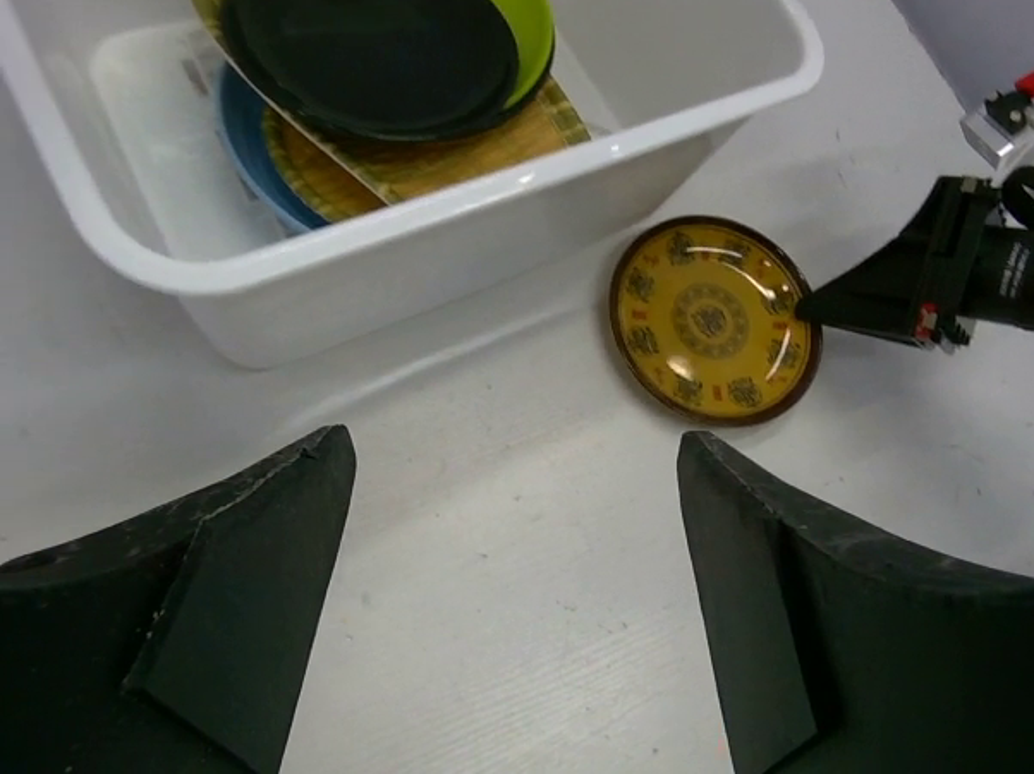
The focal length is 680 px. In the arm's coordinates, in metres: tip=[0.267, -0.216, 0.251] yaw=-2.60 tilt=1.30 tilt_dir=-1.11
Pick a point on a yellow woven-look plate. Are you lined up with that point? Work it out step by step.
Yellow woven-look plate: pixel (430, 165)
Where the gripper would land if lowered vertically: (397, 565)
Error right in the picture ≈ -0.010 m, after correcting for the viewing angle (in raw pixels, the point is right of the landing spot)
Error up in the picture ≈ 0.194 m
Picture right, in the arm's axes = (cos(yaw), sin(yaw)) = (cos(-2.60), sin(-2.60)) = (-0.857, -0.516)
Picture up, in the arm's axes = (-sin(yaw), cos(yaw)) = (0.516, -0.857)
Move = error right × picture right + error up × picture up = -0.010 × (-0.857, -0.516) + 0.194 × (0.516, -0.857) = (0.109, -0.161) m
New position = tip + move = (0.267, -0.216) + (0.109, -0.161) = (0.376, -0.377) m
Distance to move = √(0.109² + (-0.161)²) = 0.194 m
Lined up (within 0.02 m)? 0.194 ≥ 0.02, so no
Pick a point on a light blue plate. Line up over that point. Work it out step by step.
Light blue plate: pixel (255, 157)
Where the gripper would land if lowered vertically: (397, 565)
Error right in the picture ≈ -0.099 m
Error up in the picture ≈ 0.198 m
Picture right, in the arm's axes = (cos(yaw), sin(yaw)) = (cos(-2.60), sin(-2.60)) = (-0.857, -0.516)
Picture up, in the arm's axes = (-sin(yaw), cos(yaw)) = (0.516, -0.857)
Move = error right × picture right + error up × picture up = -0.099 × (-0.857, -0.516) + 0.198 × (0.516, -0.857) = (0.187, -0.119) m
New position = tip + move = (0.267, -0.216) + (0.187, -0.119) = (0.454, -0.335) m
Distance to move = √(0.187² + (-0.119)²) = 0.222 m
Lined up to begin with (within 0.02 m)? 0.222 ≥ 0.02, so no
